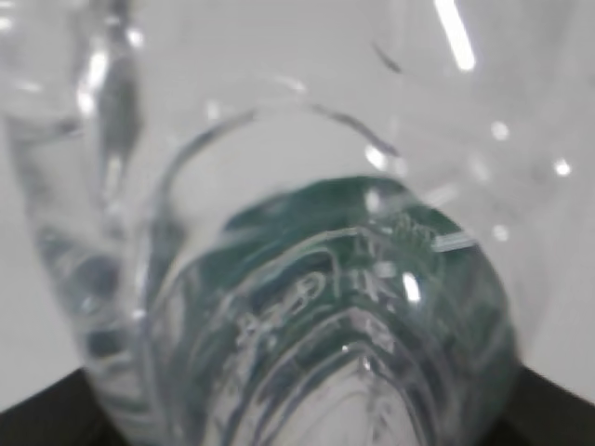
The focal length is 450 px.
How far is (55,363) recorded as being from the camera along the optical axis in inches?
13.28

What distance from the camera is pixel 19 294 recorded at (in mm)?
316

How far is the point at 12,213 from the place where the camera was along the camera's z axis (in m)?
0.301

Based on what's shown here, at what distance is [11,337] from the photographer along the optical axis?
12.23 inches

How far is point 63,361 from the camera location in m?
0.342

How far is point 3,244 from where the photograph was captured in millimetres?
300

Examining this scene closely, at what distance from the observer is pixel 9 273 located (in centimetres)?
30.7

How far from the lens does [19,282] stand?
0.314 m
